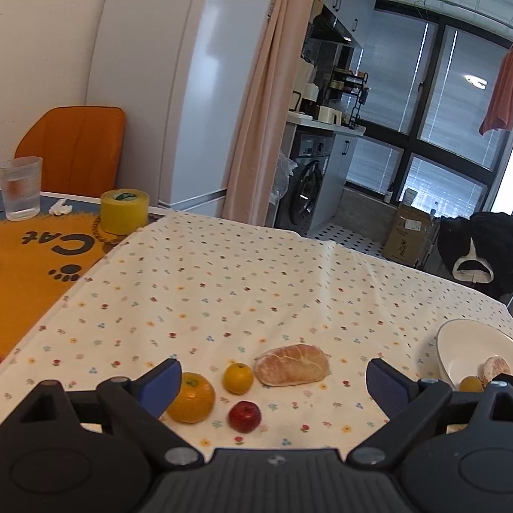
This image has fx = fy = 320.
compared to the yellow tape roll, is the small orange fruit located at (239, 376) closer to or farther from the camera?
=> Closer.
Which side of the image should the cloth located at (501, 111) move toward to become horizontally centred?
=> Left.
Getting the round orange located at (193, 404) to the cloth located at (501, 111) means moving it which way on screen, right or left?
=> Right.
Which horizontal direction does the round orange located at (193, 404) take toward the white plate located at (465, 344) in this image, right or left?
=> Right.
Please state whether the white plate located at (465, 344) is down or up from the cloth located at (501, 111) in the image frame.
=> Down.
